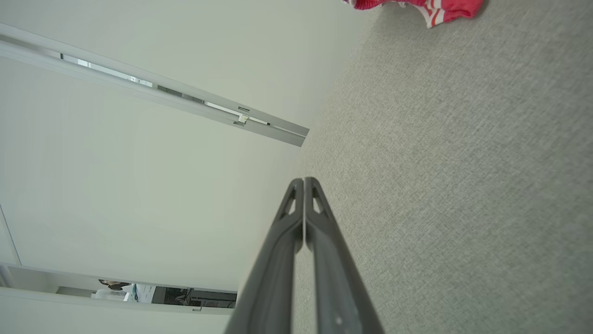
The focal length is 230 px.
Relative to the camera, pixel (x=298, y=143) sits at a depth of 826 millimetres.
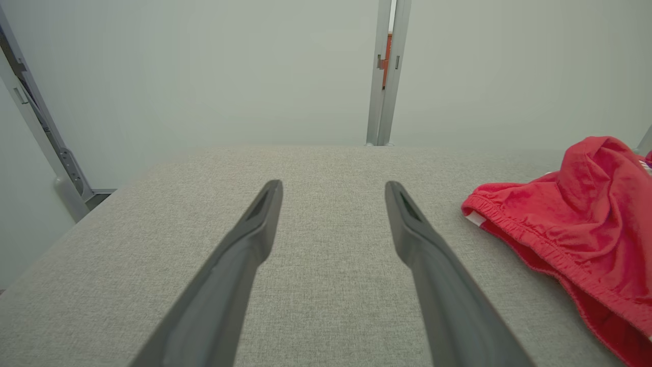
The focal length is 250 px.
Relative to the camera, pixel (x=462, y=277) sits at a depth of 63 millimetres.
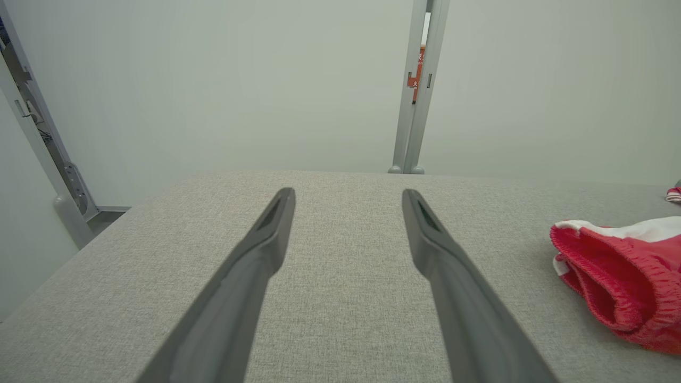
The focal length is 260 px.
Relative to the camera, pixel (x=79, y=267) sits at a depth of 270 millimetres.
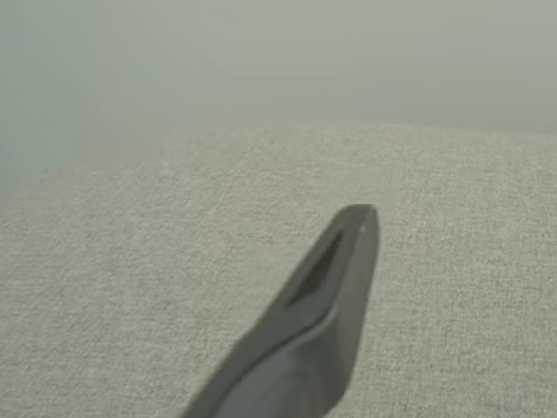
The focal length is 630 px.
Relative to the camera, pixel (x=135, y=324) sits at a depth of 310 millimetres.
